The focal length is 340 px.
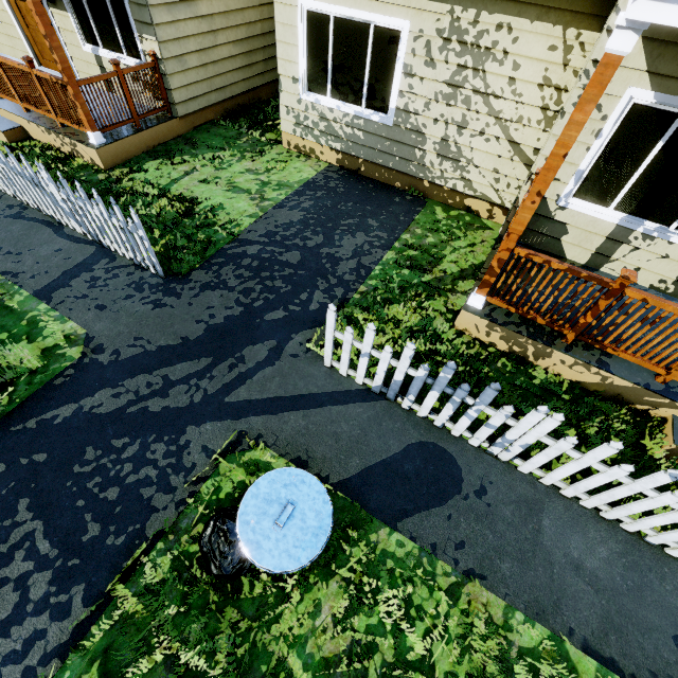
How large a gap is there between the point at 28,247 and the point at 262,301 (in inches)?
150

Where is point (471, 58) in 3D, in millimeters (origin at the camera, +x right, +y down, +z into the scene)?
(1932, -4071, 4926)

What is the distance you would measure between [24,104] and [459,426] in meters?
9.97

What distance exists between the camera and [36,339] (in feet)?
14.0

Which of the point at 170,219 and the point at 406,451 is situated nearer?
the point at 406,451

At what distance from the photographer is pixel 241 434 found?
3680 millimetres

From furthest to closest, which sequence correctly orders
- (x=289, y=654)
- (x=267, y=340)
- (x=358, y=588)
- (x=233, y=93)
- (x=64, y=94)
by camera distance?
(x=233, y=93), (x=64, y=94), (x=267, y=340), (x=358, y=588), (x=289, y=654)

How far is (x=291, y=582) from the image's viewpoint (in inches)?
113

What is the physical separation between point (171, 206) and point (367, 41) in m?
4.26

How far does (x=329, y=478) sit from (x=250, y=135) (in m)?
7.80

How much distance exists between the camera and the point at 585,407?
412cm

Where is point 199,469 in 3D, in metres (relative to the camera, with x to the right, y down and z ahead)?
(-1.42, 1.33, 3.45)

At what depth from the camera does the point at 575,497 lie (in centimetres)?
354

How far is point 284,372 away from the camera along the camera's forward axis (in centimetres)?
420

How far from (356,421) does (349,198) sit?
14.7 feet

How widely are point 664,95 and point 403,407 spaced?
14.4ft

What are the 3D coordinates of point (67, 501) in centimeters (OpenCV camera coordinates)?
(-258, 154, 322)

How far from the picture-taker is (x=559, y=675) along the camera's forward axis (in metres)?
2.68

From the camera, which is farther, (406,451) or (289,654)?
(406,451)

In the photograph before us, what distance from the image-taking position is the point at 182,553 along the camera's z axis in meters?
3.04

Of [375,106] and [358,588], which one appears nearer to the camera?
[358,588]

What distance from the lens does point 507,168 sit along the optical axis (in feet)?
18.5

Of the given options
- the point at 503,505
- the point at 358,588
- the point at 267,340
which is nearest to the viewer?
the point at 358,588
